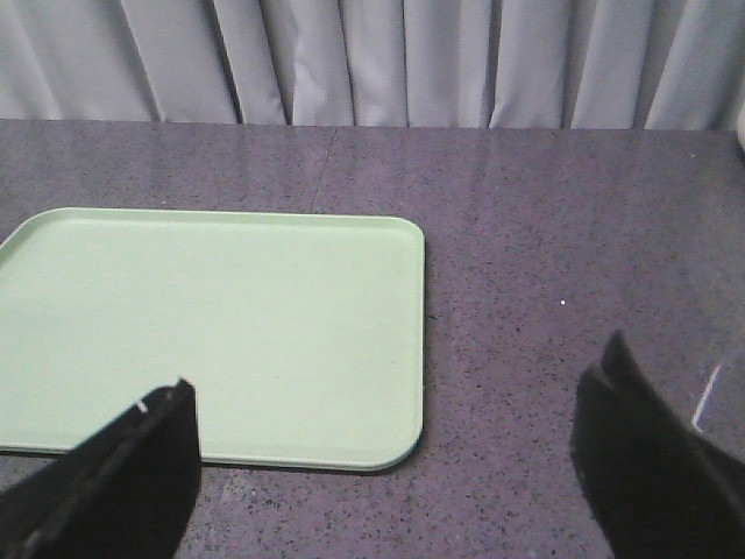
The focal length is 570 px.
> Please say distance from gripper finger tip until the tray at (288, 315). [mm] Tell me briefly.
335 millimetres in a straight line.
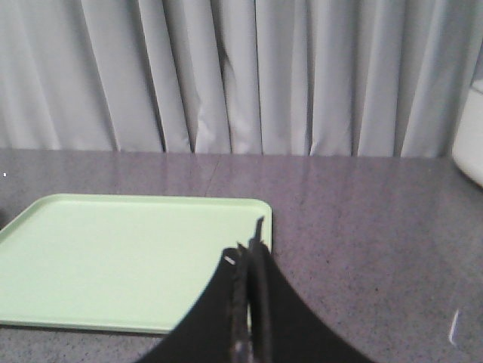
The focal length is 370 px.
> Please say distance from gripper finger tip until the tray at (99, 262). [mm] Tell me briefly.
397 millimetres in a straight line.
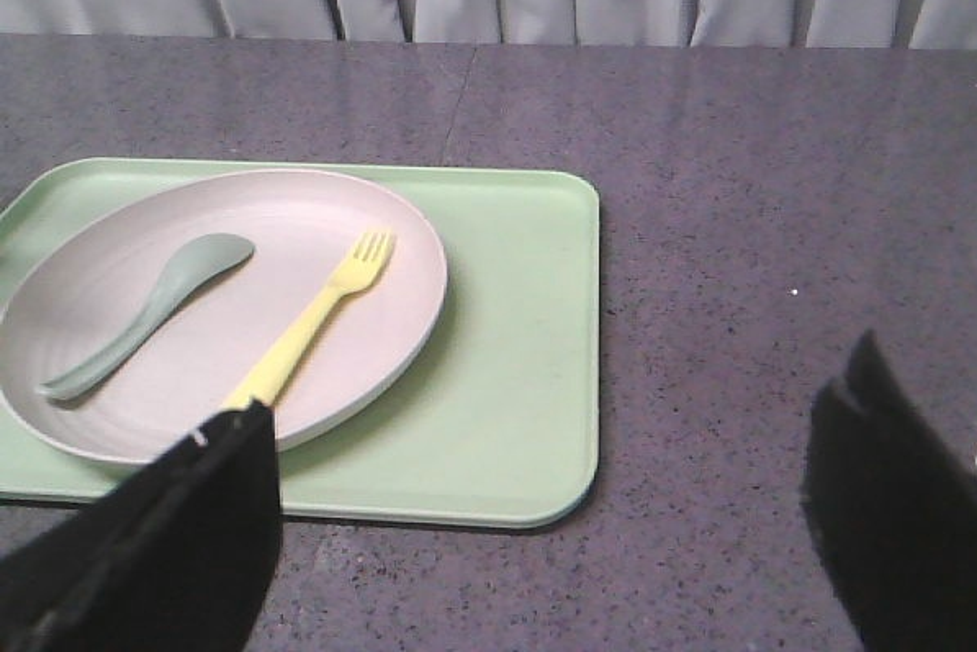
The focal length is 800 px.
> Please say distance from gripper finger tip until the tray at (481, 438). [mm] Tell me briefly.
270 millimetres in a straight line.
